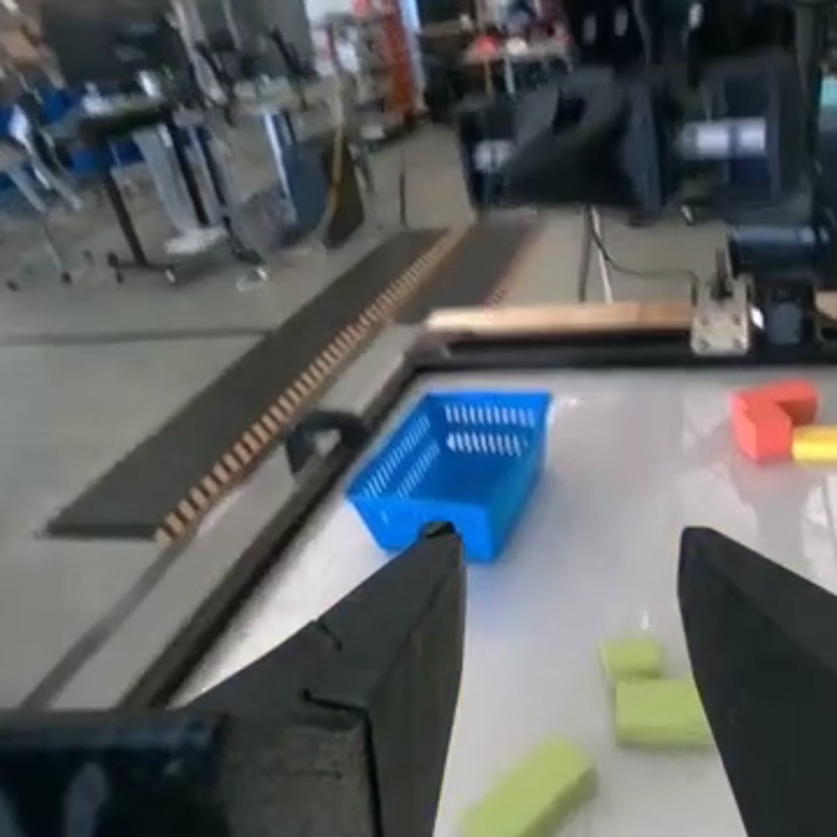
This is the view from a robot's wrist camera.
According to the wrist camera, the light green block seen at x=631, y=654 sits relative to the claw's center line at 20.1 cm down.
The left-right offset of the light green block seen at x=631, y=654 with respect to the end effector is 5.7 cm to the right.
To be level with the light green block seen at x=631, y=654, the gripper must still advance 24.6 cm.
